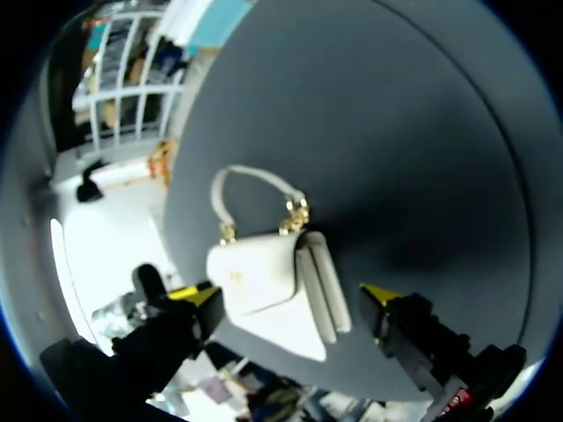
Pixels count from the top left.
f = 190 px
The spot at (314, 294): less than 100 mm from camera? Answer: no
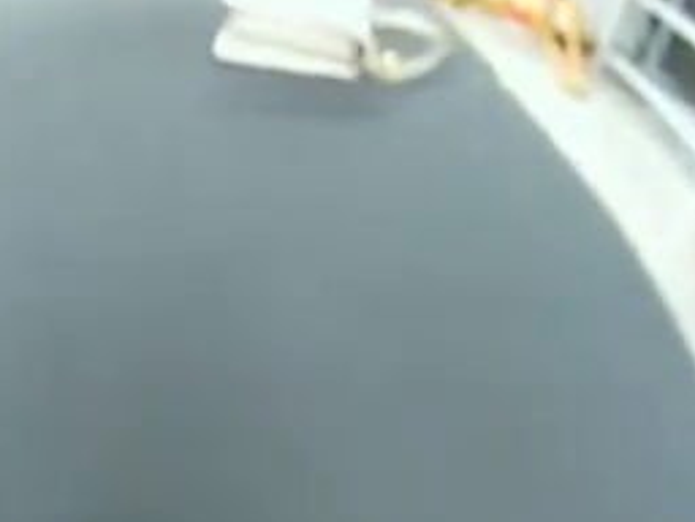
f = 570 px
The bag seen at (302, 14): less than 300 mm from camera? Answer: no
